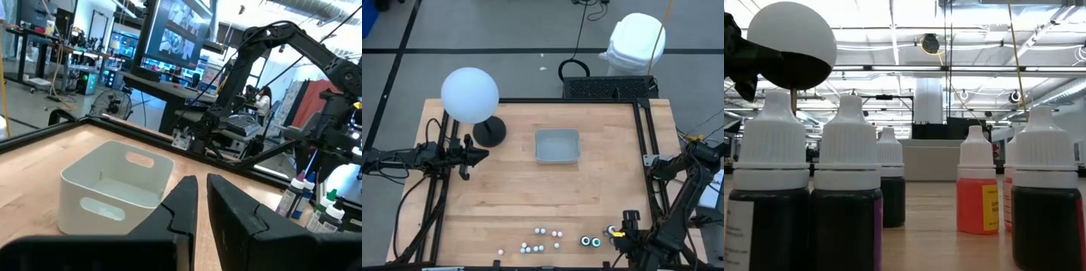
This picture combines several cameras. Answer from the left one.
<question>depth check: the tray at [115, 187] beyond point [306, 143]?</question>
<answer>No</answer>
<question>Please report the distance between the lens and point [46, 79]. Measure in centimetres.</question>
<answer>About 437.4 cm</answer>
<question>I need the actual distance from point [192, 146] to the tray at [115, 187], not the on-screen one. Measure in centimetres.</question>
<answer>About 36.5 cm</answer>
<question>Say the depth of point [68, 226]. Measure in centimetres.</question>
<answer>About 31.2 cm</answer>
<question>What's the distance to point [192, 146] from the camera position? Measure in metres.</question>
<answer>About 0.783 m</answer>
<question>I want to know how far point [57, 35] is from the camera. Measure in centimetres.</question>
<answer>About 388.1 cm</answer>
